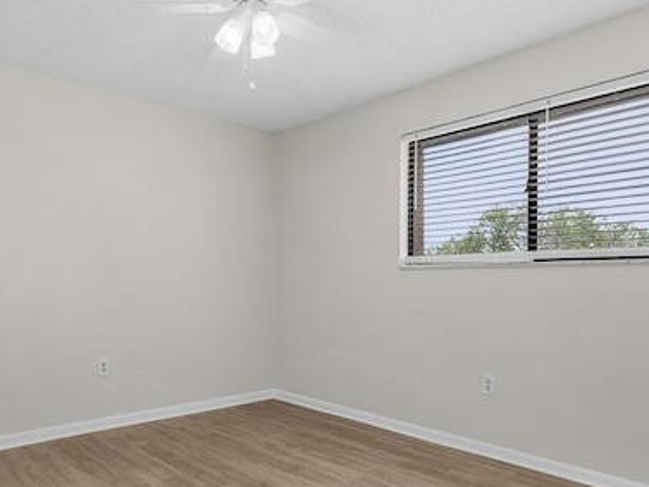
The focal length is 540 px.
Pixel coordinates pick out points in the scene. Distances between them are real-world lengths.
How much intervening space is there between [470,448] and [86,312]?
2797 mm

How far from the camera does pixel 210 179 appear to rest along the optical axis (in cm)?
464

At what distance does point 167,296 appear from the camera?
4270 millimetres

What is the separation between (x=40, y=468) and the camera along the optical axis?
297 centimetres

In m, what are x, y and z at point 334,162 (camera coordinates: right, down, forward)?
(0.07, -0.67, 4.61)

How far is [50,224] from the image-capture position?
3.63 m

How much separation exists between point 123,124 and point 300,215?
1.68m

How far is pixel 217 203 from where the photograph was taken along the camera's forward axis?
15.4ft

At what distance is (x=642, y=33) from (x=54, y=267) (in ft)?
12.3

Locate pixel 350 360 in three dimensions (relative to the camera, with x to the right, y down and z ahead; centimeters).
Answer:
(20, 95, 435)

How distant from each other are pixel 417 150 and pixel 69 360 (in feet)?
9.59

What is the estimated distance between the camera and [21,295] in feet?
11.4

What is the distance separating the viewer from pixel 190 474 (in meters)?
2.97

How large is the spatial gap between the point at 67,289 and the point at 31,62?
4.99 feet

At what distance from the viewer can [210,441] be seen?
3.58 meters

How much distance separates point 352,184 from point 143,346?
2.10 meters

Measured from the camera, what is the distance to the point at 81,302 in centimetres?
375

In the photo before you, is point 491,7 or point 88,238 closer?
point 491,7

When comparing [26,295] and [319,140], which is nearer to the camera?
[26,295]

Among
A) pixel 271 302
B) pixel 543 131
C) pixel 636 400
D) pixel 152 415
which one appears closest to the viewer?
pixel 636 400

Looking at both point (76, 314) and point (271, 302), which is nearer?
point (76, 314)

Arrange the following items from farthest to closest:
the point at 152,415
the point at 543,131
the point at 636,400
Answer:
the point at 152,415 → the point at 543,131 → the point at 636,400

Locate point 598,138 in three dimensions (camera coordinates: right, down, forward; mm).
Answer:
(1492, -569, 3134)
